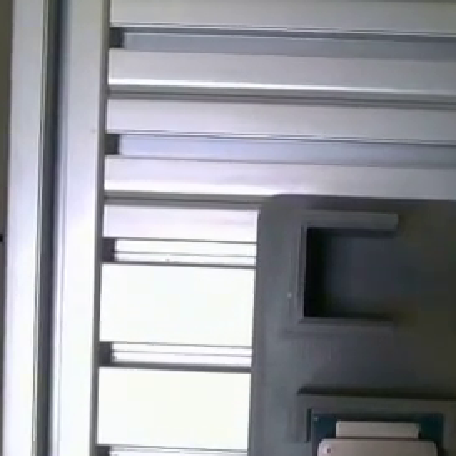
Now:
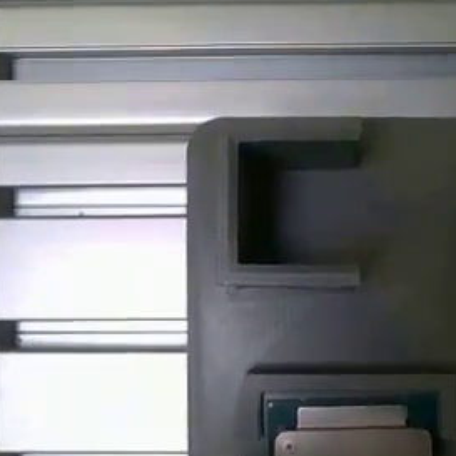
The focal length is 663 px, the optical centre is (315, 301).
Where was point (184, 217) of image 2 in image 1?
[253, 268]
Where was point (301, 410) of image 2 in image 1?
[339, 423]
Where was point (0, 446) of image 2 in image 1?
[99, 440]
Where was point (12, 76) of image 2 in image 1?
[120, 149]
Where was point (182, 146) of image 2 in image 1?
[254, 212]
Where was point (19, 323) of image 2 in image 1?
[113, 344]
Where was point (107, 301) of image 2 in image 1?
[188, 331]
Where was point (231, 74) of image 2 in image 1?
[293, 158]
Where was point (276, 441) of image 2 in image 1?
[319, 446]
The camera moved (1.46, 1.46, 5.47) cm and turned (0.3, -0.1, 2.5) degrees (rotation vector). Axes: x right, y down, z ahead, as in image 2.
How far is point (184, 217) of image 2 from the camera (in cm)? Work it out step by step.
Match in image 1: (253, 268)
Lens distortion: small
Without the rotation = (253, 268) rotated by (-0.3, 0.1, -2.5) degrees = (253, 274)
Parallax in x = 253 − 184 = 69 px
Pixels from centre = 253 − 315 = -62 px
Depth = (focal length × move right − pixels from centre × move ahead) ÷ parallax = (663 × 1.46 − (-62) × 5.47) ÷ 69 = (967.98 − (-339.14)) ÷ 69 = 1307.12 ÷ 69 = 18.9 cm
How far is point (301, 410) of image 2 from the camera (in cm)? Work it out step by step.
Match in image 1: (339, 423)
Lens distortion: small
Without the rotation = (339, 423) rotated by (-0.3, 0.1, -2.5) degrees = (346, 425)
Parallax in x = 346 − 301 = 45 px
Pixels from centre = 346 − 315 = 31 px
Depth = (focal length × move right − pixels from centre × move ahead) ÷ parallax = (663 × 1.46 − 31 × 5.47) ÷ 45 = (967.98 − 169.57) ÷ 45 = 798.41 ÷ 45 = 17.7 cm
